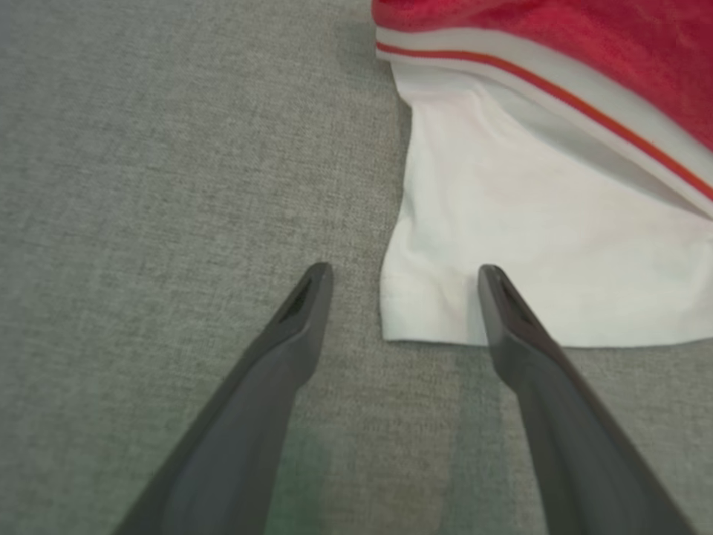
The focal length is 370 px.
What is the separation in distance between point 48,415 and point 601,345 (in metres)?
0.148

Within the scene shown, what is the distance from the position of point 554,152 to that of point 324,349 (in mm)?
106

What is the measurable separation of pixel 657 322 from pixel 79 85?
20.4cm

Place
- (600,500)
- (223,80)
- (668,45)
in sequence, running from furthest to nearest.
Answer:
(223,80), (668,45), (600,500)

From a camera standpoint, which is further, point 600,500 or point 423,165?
point 423,165

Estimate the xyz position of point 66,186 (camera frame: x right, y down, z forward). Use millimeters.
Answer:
(-83, -23, 107)

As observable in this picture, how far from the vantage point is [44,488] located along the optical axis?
8.4 centimetres

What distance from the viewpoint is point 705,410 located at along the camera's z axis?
99mm

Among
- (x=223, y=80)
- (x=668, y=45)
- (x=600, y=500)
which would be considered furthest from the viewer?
(x=223, y=80)

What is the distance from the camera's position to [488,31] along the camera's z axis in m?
0.110

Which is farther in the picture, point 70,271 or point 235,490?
point 70,271

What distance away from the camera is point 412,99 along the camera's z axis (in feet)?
0.413

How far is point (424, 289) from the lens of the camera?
0.104m

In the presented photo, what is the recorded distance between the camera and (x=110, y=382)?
9.1 centimetres

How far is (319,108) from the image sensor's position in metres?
0.125

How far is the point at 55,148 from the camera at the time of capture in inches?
4.38

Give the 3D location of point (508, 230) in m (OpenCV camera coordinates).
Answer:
(0.049, -0.012, 0.113)

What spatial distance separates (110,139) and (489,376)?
5.22 inches

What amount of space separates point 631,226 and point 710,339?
46 mm

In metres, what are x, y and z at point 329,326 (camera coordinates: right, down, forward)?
(-0.007, 0.016, 0.099)

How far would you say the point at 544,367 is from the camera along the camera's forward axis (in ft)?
0.228

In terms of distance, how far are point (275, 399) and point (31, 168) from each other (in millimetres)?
102

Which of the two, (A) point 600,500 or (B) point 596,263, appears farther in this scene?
(B) point 596,263
